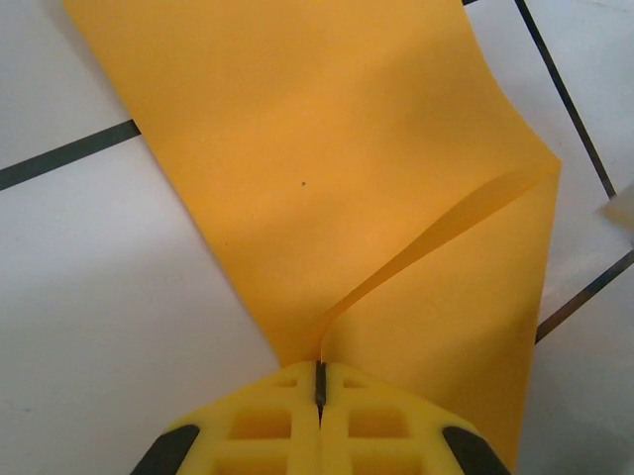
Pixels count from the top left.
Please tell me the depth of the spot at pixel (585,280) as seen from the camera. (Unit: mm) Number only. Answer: 124
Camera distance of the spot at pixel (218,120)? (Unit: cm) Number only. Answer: 8.9
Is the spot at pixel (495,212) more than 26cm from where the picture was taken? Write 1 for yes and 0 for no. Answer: 0
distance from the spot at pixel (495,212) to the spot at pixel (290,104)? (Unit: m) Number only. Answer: 0.065
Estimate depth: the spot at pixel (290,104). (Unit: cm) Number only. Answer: 9.4
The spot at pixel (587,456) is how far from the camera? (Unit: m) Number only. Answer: 0.118
